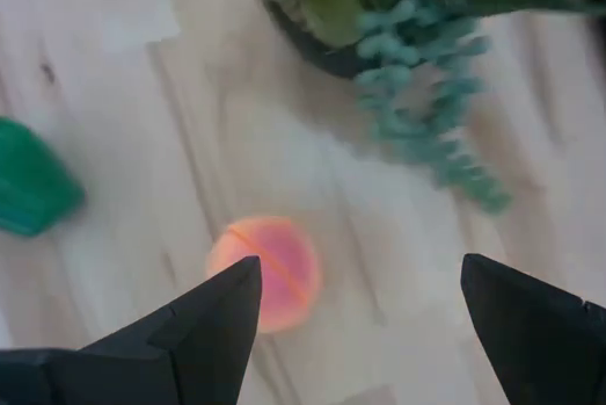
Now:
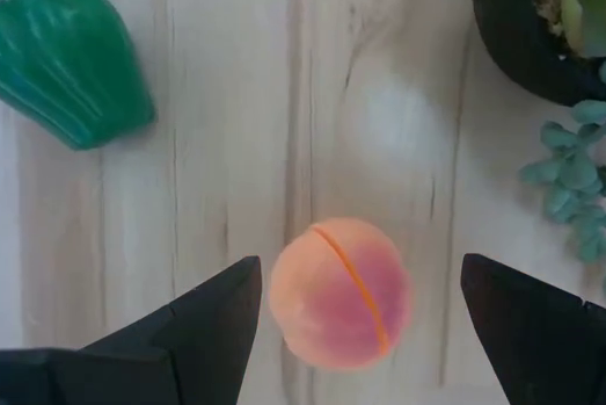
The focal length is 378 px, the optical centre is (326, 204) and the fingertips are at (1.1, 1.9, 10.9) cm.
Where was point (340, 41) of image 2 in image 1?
[206, 90]
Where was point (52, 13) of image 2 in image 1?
out of view
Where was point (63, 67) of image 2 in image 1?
[1, 181]
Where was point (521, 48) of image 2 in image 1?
[309, 54]
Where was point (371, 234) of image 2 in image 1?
[271, 221]
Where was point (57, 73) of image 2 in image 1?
out of view
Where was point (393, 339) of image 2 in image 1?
[309, 293]
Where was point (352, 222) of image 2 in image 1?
[257, 217]
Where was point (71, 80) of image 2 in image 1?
[10, 188]
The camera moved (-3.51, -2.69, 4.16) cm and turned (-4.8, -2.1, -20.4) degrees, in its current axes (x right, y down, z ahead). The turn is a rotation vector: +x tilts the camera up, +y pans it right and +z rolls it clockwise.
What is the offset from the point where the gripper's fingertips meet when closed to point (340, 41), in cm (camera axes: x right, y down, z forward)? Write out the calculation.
Same point in image 1: (206, 90)
Lens distortion: small
Without the rotation = (206, 90) rotated by (4.8, 2.1, 20.4) degrees = (271, 23)
Shift in x = 271 − 340 = -69 px
Pixels from centre = 271 − 326 = -55 px
Depth = (focal length × move right − pixels from centre × move ahead) ÷ shift = (378 × (-3.51) − (-55) × 4.16) ÷ (-69) = (-1326.78 − (-228.8)) ÷ (-69) = -1097.98 ÷ (-69) = 15.9 cm
Right of the camera = (x − centre x) × depth ÷ focal length = (340 − 326) × 15.9 ÷ 378 = 0.6 cm
Down from the camera = (y − centre y) × depth ÷ focal length = (41 − 204) × 15.9 ÷ 378 = -6.9 cm
From the fingertips = (right, down, depth) − fingertips = (0.6, -6.9, 15.9) − (1.1, 1.9, 10.9) = (-0.5, -8.8, 5.0) cm
If I closed now, would that point be between the fingertips? no
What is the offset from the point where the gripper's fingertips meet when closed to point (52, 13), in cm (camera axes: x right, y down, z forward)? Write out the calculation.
Same point in image 1: out of view, so can't triangulate
Estimated depth ≈ 11.7 cm
Right of the camera = (x − centre x) × depth ÷ focal length = (52 − 326) × 11.7 ÷ 378 = -8.5 cm
Down from the camera = (y − centre y) × depth ÷ focal length = (13 − 204) × 11.7 ÷ 378 = -5.9 cm
From the fingertips = (right, down, depth) − fingertips = (-8.5, -5.9, 11.7) − (1.1, 1.9, 10.9) = (-9.6, -7.8, 0.8) cm
If I closed now, would that point be between the fingertips? no
